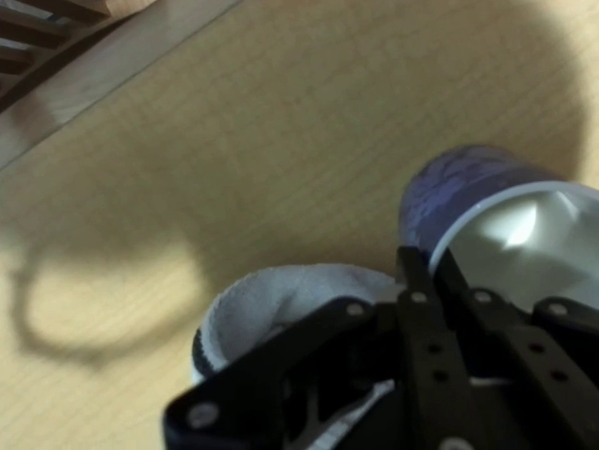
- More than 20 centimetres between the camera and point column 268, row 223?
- Yes.
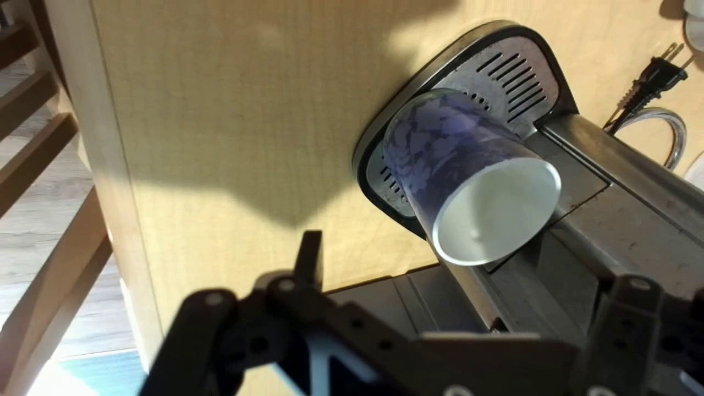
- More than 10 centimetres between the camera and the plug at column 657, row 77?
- Yes.
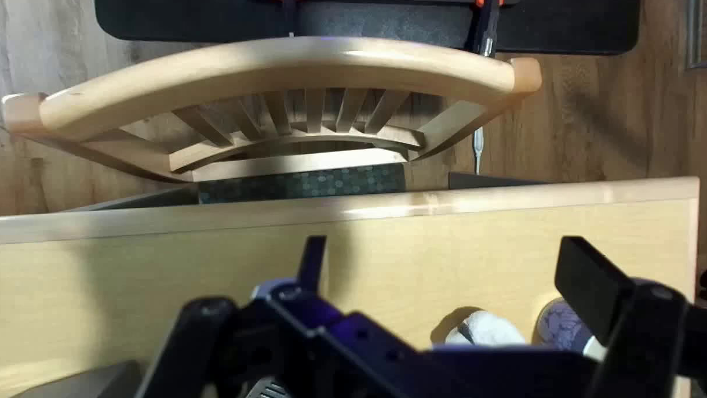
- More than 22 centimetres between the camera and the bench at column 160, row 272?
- Yes.
